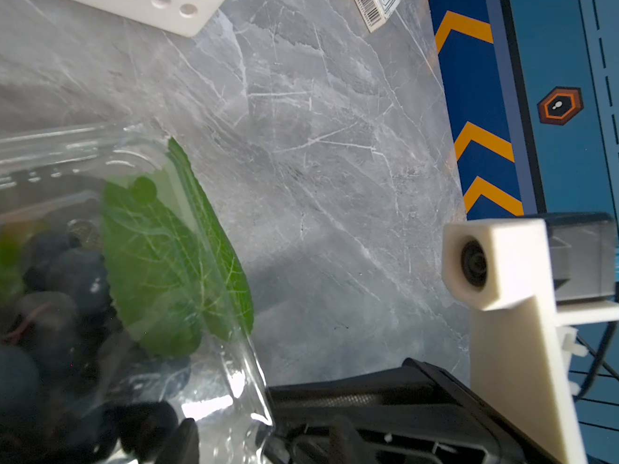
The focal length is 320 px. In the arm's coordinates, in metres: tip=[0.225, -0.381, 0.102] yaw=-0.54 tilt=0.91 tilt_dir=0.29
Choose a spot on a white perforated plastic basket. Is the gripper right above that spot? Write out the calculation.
White perforated plastic basket: at (174, 5)
Where the gripper would land: (157, 385)
Gap right in the image: about -0.010 m (measured parallel to the ground, though from here the point appears right of the landing spot)
Gap up in the image: about 0.176 m
Image right, in the arm's axes = (cos(yaw), sin(yaw)) = (cos(-0.54), sin(-0.54)) = (0.858, -0.514)
Image up, in the arm's axes = (-sin(yaw), cos(yaw)) = (0.514, 0.858)
Move = gap right * image right + gap up * image up = -0.010 * (0.858, -0.514) + 0.176 * (0.514, 0.858) = (0.082, 0.156) m
New position = tip + move = (0.225, -0.381) + (0.082, 0.156) = (0.307, -0.225) m
Distance to move = sqrt(0.082^2 + 0.156^2) = 0.176 m
Lined up (within 0.02 m)? 0.176 >= 0.02, so no
